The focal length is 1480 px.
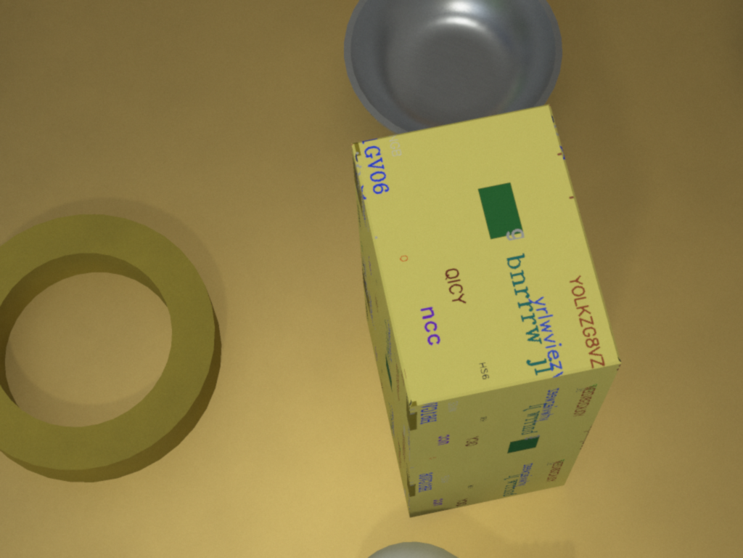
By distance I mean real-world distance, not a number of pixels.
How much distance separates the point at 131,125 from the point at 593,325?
29.8cm

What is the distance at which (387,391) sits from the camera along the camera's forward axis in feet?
1.90

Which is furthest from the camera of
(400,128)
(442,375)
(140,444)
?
(400,128)

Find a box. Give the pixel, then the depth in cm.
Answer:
[481,306], 45.6 cm

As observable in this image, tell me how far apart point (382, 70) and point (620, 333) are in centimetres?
16.1

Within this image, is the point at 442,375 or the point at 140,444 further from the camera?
the point at 140,444

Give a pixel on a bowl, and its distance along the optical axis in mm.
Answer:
(450, 59), 681 mm

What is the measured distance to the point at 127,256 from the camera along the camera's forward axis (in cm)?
63.0

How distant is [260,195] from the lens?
0.67 m

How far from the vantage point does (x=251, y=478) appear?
0.62m

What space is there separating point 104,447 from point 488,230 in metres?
0.22

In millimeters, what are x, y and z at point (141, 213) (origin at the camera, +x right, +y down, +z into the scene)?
(-103, -29, 663)

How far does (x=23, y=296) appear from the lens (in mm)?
640

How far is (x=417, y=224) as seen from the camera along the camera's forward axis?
0.47 meters

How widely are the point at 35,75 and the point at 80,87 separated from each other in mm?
23

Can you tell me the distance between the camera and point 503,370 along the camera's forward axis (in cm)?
44.9

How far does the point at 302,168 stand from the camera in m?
0.67

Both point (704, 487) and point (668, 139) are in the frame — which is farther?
point (668, 139)

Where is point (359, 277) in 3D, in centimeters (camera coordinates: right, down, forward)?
(-0.5, 0.0, 65.0)
